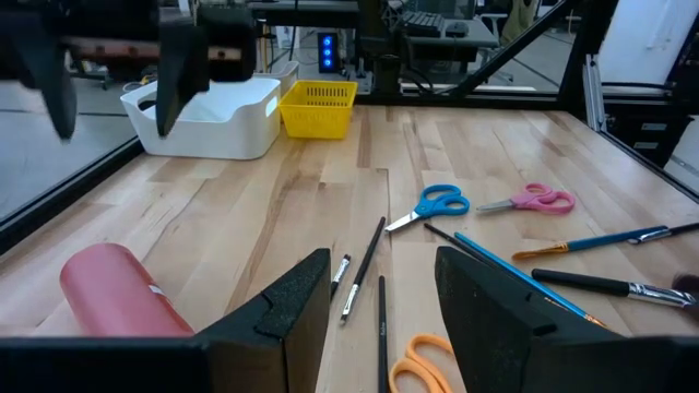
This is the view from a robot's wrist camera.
> If x-coordinates increased from the right edge toward the left edge, would the red tube have a lower x-coordinate than the orange scissors at pixel (413, 364)?
No.
> Which side of the orange scissors at pixel (413, 364), right or left as the camera sees it, would you poke so that it slides closer to the red tube?
Right.
> If the camera faces along -z, as in OpenGL, which would have the larger z coordinate, the blue scissors at pixel (435, 206) or the red tube?
The red tube.
> Taking image rows numbered from the bottom, is the row of the orange scissors at pixel (413, 364) minus the row of the red tube negative or positive?
Negative.
> Looking from the bottom of the picture upward, is the red tube seen earlier than the orange scissors at pixel (413, 364)?
No.
